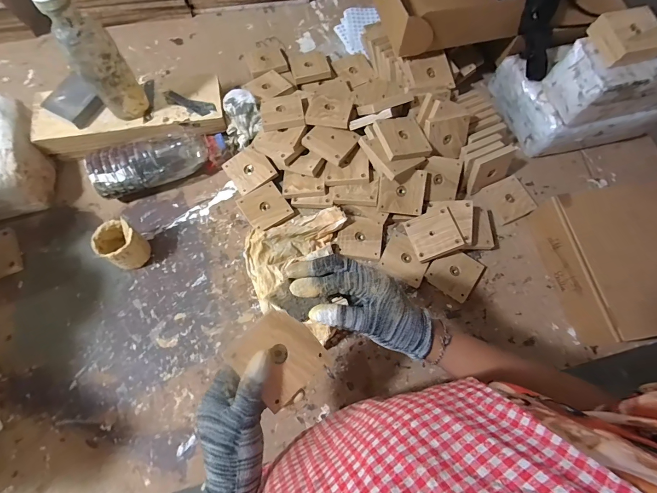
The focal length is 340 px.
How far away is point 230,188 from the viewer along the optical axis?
0.67 metres

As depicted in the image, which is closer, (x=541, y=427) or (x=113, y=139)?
(x=541, y=427)

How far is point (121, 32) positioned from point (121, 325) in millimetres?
669

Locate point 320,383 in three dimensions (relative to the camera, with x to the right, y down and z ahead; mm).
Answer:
(-12, 219, 538)

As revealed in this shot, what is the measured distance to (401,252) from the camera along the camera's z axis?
2.041 feet

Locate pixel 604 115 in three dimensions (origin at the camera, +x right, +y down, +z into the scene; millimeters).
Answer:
(538, -255, 655)

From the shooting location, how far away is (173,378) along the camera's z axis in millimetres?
530

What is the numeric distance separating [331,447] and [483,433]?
126 millimetres

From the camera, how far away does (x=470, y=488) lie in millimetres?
191

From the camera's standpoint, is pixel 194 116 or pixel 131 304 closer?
pixel 131 304

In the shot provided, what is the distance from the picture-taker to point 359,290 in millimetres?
340

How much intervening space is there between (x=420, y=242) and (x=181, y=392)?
467 millimetres

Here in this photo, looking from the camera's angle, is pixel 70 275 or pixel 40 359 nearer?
pixel 40 359

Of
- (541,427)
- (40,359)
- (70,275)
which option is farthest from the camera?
(70,275)

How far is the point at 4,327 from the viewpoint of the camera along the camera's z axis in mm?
551

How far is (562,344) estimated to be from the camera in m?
0.59

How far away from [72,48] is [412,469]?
0.66 m

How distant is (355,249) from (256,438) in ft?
1.23

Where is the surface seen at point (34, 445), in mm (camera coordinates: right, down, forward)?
(-423, 287, 485)

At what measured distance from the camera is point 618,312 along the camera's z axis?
1007 millimetres

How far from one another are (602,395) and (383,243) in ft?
1.23

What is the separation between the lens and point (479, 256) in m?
0.64

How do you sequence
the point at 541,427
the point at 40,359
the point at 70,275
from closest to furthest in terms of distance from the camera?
the point at 541,427 → the point at 40,359 → the point at 70,275
